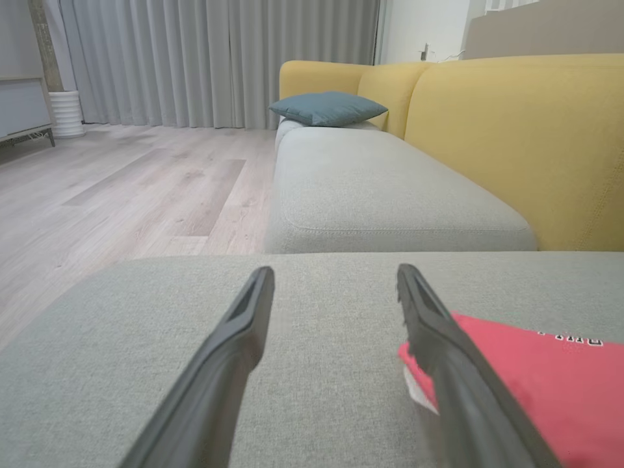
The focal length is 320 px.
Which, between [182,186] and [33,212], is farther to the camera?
[182,186]

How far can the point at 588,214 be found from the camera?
57.5cm

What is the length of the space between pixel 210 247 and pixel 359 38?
309.1 cm

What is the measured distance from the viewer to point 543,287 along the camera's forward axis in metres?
0.347

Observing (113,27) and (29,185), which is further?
(113,27)

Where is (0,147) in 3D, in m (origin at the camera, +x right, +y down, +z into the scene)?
(-2.318, -0.643, 2.428)

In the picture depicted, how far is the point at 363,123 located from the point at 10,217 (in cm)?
174.0

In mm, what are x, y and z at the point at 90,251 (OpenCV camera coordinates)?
(-774, 61, 1145)

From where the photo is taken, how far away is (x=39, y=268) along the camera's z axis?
1.035 meters

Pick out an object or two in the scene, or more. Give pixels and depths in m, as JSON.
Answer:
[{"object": "yellow backrest", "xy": [567, 142], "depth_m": 0.611}]

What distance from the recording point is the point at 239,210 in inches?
59.32

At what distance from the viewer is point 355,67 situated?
8.682 ft

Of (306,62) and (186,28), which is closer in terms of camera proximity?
(306,62)

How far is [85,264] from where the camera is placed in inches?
41.73

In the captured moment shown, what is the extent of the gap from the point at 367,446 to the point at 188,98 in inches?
150.15

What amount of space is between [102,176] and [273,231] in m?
1.704

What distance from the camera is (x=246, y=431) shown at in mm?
203

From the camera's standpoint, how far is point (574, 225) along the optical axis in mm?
600
